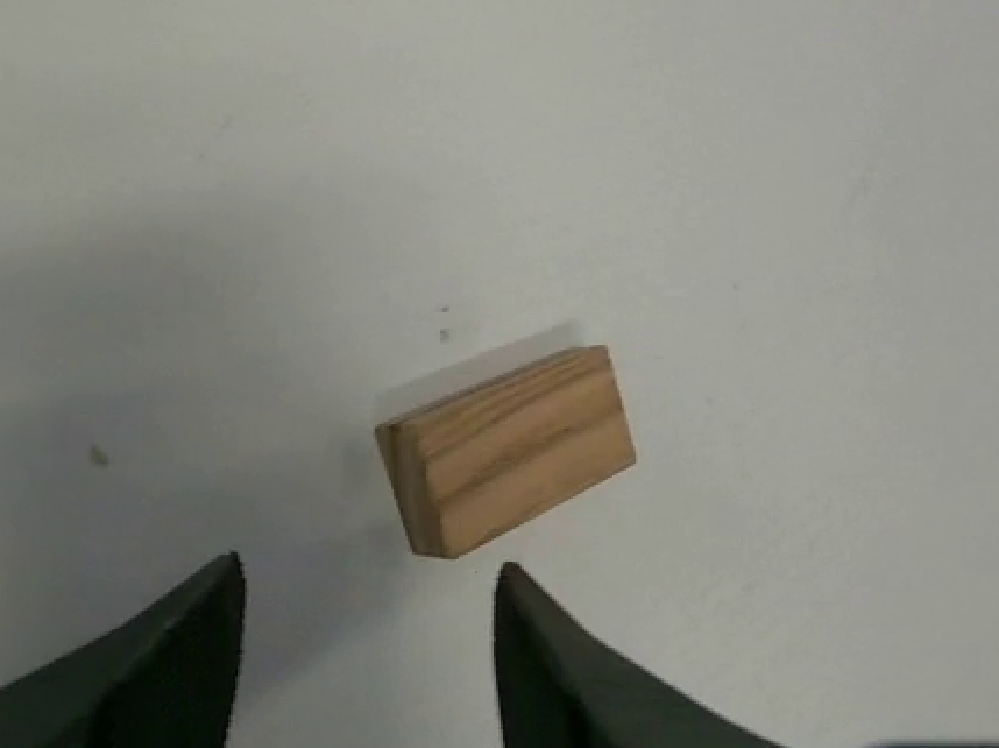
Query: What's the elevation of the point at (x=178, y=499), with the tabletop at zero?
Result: Its height is 0.0 cm.
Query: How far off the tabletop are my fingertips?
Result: The tips are 3.7 cm up.
